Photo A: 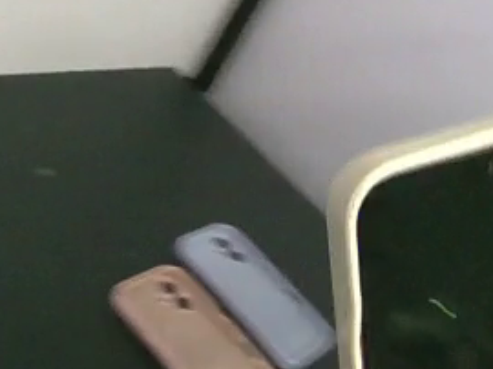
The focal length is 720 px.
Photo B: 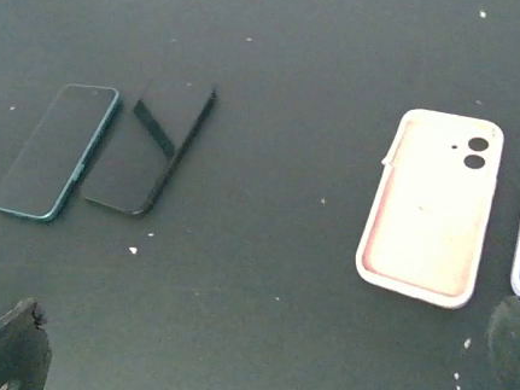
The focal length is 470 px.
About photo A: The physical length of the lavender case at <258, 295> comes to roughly 0.160 m.
